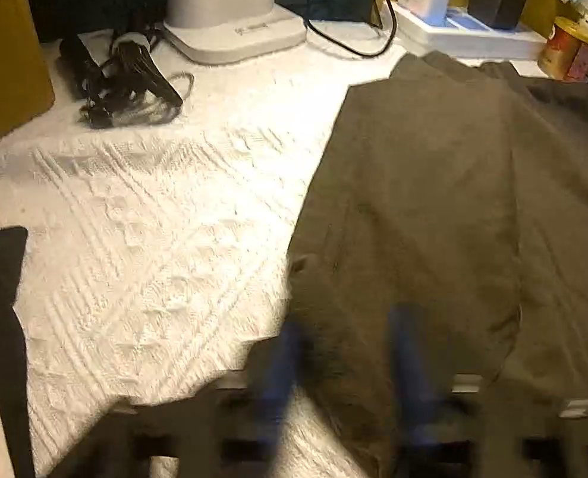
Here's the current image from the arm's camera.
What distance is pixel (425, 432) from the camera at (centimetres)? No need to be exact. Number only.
6
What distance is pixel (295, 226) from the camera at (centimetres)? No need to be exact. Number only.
15
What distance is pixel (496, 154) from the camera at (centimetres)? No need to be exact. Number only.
14
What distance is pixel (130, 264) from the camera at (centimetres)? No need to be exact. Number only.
13
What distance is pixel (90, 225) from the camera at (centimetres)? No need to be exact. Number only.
14
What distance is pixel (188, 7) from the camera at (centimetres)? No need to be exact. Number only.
22
